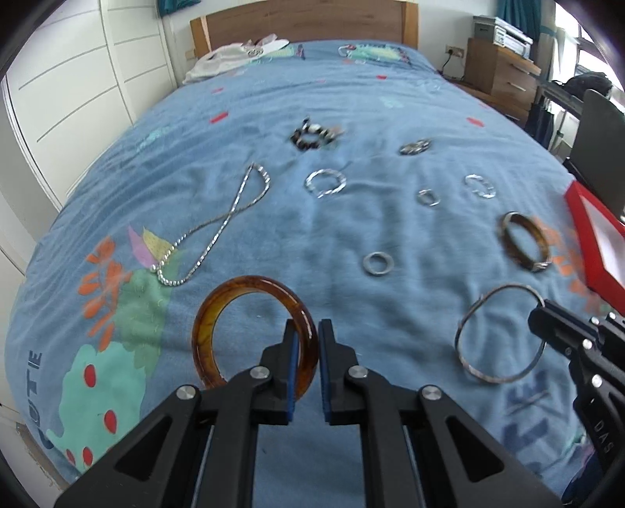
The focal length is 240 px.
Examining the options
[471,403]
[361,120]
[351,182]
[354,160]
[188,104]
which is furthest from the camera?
[188,104]

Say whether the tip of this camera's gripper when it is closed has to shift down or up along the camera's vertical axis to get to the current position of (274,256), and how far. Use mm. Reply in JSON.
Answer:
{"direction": "up", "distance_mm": 40}

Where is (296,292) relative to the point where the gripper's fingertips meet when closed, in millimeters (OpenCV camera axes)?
(-9, -13, 43)

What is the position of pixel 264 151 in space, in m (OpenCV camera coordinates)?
(-0.057, -0.143, 0.279)

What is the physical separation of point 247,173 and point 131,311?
189 millimetres

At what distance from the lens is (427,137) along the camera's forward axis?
29.3 centimetres

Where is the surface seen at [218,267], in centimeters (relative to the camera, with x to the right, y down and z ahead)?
(-7.5, 0.3, 19.0)

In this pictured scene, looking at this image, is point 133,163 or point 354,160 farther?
point 133,163

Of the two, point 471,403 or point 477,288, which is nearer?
point 471,403

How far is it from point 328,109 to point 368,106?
0.285 feet

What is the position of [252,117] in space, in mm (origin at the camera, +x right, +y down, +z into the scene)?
(-98, -252, 353)

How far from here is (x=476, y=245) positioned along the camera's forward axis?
0.580 ft

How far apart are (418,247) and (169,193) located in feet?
0.92

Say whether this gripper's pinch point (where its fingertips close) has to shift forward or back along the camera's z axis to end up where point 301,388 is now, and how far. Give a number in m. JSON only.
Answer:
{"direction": "back", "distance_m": 0.028}

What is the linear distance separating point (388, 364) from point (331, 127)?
0.31 metres

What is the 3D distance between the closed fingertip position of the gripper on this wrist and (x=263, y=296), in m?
0.06

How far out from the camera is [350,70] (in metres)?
0.64

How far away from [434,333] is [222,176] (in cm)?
26.6

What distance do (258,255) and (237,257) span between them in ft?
0.06

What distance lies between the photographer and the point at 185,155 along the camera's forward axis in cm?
29.6

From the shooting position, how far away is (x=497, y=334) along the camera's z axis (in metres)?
0.13

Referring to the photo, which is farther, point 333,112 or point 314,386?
point 333,112

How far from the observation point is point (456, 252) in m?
0.17

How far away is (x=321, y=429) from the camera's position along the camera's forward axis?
4.70 inches

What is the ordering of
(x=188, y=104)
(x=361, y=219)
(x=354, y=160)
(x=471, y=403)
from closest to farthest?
(x=471, y=403)
(x=361, y=219)
(x=354, y=160)
(x=188, y=104)

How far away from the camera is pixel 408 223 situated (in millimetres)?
196

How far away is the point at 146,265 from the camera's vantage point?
19.7 cm
